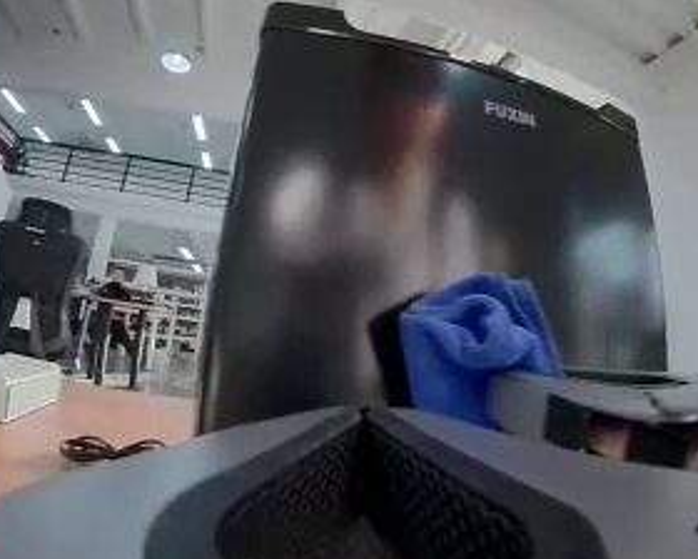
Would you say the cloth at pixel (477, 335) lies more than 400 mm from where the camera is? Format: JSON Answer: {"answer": false}
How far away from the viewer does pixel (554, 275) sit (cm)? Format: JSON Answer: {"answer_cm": 27.5}
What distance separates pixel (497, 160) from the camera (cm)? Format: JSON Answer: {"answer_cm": 27.3}
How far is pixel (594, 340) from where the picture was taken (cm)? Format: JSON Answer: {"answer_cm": 27.8}
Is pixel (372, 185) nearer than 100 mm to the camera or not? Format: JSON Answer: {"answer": false}
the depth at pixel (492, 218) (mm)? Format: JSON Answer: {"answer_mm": 266}
